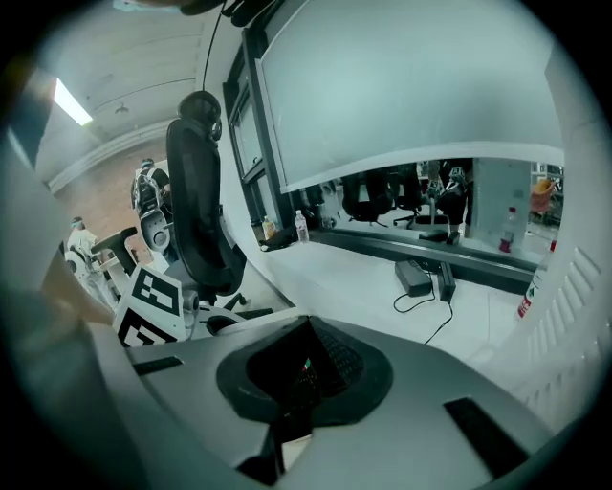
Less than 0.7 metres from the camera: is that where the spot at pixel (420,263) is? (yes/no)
Yes.
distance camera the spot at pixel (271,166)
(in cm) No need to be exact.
Around 103 centimetres.
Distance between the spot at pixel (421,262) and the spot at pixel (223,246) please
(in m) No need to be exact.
Somewhere around 0.80 metres.
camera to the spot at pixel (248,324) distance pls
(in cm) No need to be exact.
About 18 centimetres from the camera.
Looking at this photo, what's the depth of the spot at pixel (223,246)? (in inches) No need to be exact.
Looks like 22 inches.
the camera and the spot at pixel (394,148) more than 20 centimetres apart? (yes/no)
Yes.
